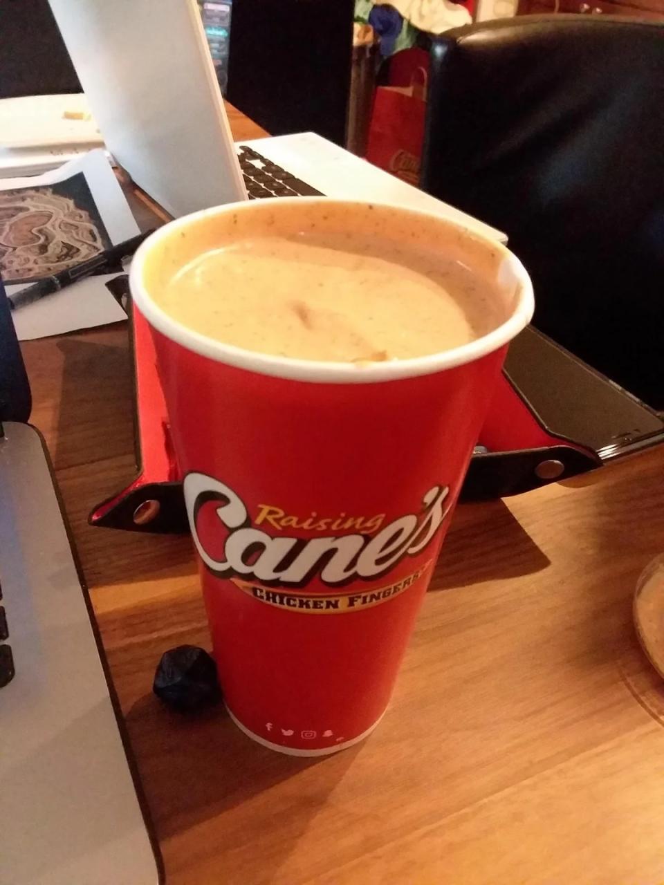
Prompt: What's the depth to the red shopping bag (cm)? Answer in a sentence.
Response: As far as I can tell, the red shopping bag is 157.8 cm from the camera.

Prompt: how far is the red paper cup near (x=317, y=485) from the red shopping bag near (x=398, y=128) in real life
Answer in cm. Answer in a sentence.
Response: The real-world distance between the red shopping bag near (x=398, y=128) and the red paper cup near (x=317, y=485) is approximately 133.6 cm.

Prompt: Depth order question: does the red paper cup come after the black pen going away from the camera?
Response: no

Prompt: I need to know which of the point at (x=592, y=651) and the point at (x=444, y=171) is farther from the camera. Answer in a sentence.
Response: Comparing the point at (x=444, y=171) and the point at (x=592, y=651), the more distant object is the point at (x=444, y=171).

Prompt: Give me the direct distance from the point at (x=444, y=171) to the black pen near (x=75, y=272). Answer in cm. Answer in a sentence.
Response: The distance separating the point at (x=444, y=171) and the black pen near (x=75, y=272) is roughly 32.2 cm.

